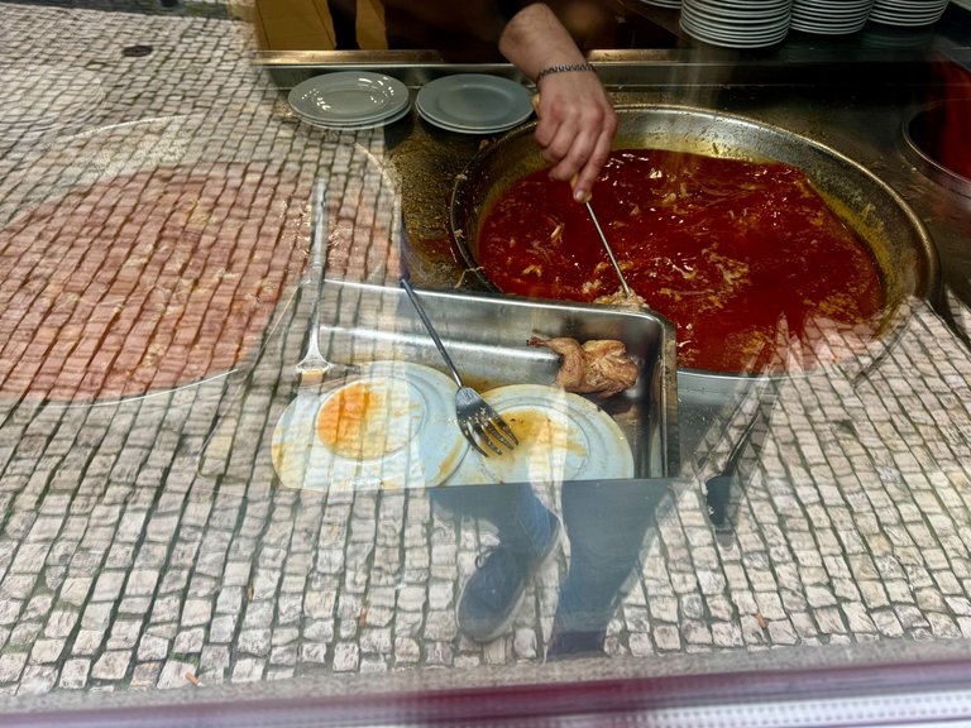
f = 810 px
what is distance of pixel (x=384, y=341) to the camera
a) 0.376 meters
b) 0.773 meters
b
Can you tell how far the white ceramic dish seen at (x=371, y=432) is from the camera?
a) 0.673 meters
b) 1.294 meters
a
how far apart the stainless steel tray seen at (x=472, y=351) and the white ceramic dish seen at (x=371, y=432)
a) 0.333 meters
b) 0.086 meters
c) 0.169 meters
c
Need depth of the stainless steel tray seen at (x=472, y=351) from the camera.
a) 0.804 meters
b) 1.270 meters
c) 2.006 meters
a
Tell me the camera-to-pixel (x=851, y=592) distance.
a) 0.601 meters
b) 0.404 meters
a
